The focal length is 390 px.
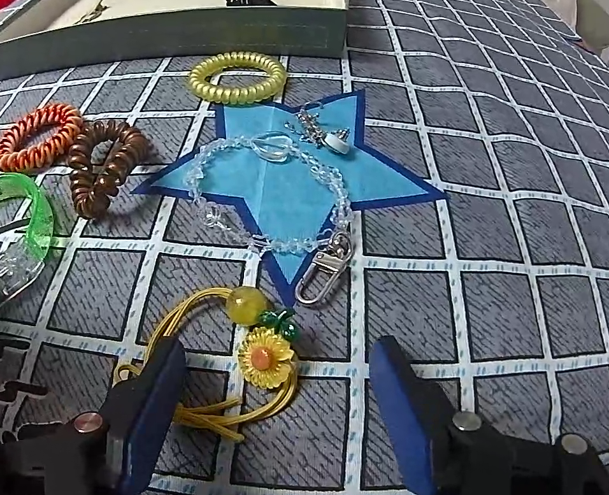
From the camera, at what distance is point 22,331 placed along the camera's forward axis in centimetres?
12.1

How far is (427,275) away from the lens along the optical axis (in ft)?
0.485

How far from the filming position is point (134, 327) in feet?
0.417

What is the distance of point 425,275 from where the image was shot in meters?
0.148

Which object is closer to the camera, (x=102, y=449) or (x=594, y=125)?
(x=102, y=449)

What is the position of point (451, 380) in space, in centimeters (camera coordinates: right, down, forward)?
(5.2, 4.6, 12.4)

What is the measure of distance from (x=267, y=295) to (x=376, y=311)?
3.9 centimetres

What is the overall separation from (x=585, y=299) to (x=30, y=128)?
0.308 m

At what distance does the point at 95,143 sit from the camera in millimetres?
165

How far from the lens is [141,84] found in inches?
8.41

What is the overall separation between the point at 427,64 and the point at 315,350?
0.697 feet

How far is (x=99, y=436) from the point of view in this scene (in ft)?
0.212

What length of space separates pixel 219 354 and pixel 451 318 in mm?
84

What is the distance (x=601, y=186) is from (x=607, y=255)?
0.057 metres

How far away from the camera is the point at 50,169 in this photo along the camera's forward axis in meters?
0.170

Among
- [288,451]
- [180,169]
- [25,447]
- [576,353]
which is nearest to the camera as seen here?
[25,447]

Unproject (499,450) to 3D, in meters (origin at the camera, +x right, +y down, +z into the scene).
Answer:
(0.040, 0.041, 0.065)

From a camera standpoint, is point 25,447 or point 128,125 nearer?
point 25,447

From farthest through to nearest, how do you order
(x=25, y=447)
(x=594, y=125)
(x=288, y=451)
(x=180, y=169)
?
1. (x=594, y=125)
2. (x=180, y=169)
3. (x=288, y=451)
4. (x=25, y=447)

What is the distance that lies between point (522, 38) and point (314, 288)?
351 millimetres

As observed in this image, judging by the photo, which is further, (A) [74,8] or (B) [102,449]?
(A) [74,8]

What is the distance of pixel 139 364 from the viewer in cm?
12.0

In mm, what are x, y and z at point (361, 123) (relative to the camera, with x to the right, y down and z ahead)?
(30, -65, 197)
